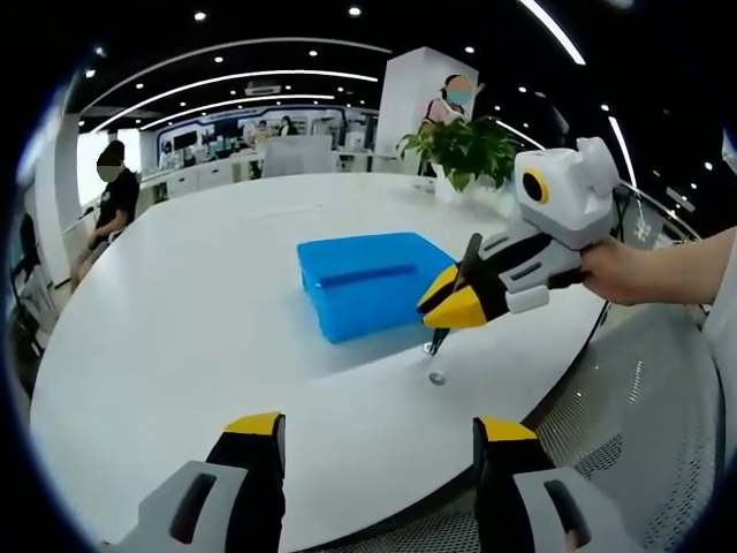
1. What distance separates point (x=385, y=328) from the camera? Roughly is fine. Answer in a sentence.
That's 246 millimetres.
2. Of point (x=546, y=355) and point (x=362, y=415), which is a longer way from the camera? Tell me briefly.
Farther: point (x=546, y=355)
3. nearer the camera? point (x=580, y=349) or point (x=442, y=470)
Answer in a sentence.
Point (x=442, y=470) is nearer.
